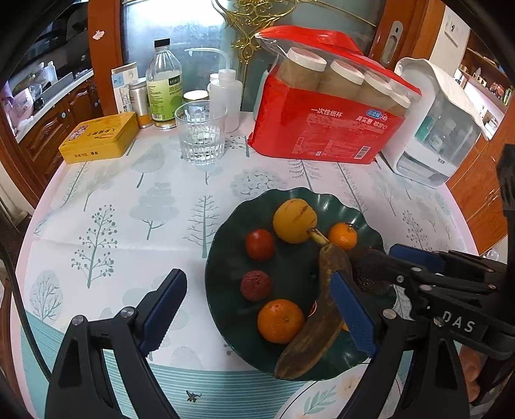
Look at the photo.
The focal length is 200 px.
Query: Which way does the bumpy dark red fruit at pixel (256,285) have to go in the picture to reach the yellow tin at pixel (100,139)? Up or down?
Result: Up
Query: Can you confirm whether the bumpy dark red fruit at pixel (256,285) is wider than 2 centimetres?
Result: Yes
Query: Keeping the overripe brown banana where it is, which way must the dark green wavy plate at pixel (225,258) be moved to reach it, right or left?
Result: Right
